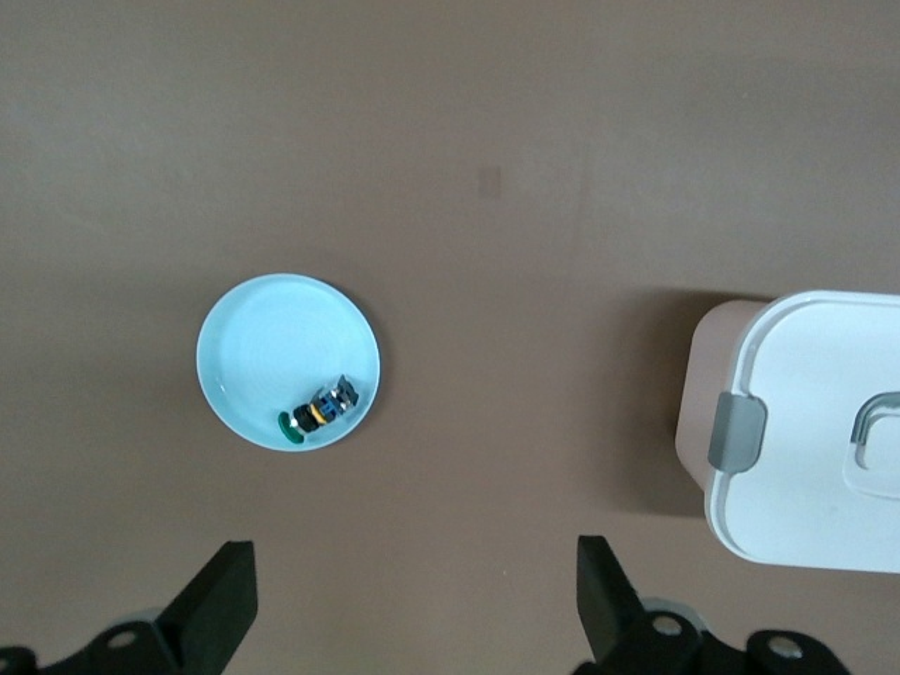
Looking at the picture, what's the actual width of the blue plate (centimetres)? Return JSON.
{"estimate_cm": 18.4}
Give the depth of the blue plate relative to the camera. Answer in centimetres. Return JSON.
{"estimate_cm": 56.0}
